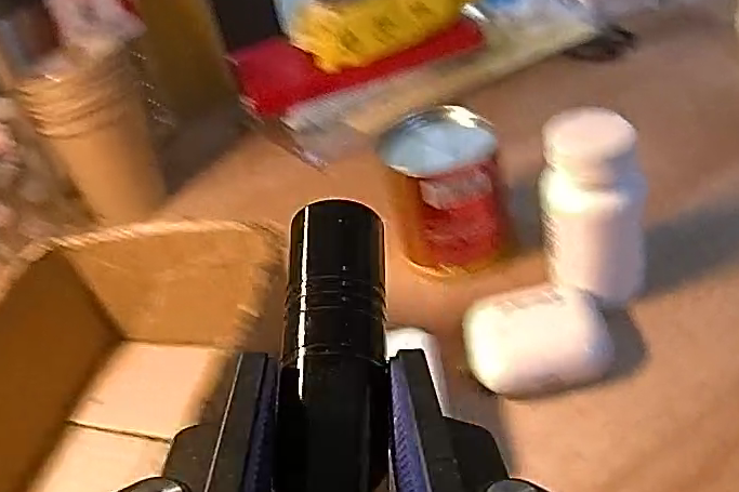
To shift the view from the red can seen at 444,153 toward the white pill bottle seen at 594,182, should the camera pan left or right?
Right.
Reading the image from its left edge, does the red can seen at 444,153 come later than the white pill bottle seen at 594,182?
No.
